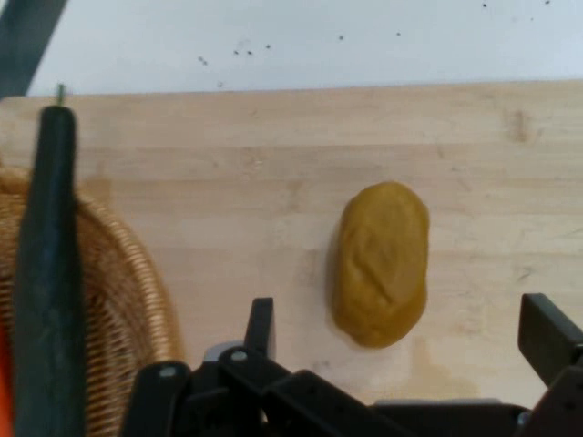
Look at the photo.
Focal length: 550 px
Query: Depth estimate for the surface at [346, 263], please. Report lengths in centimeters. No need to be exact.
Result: 31 cm
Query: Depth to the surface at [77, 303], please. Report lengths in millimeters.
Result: 286 mm
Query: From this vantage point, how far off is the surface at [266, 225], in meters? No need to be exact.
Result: 0.37 m
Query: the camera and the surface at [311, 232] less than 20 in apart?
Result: Yes
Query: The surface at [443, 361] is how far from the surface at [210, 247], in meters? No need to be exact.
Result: 0.16 m
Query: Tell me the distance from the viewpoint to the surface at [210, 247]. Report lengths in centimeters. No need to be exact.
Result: 37 cm
